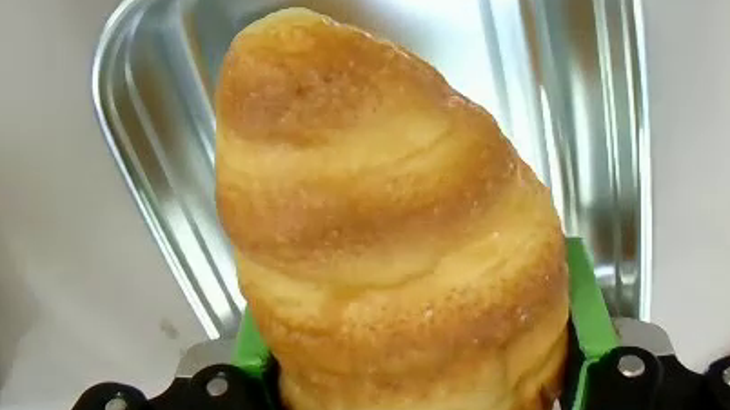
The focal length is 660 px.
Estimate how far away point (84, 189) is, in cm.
20.9
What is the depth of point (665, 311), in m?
0.273
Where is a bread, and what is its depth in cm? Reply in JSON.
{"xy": [394, 234], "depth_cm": 9.2}
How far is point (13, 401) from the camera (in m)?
0.254
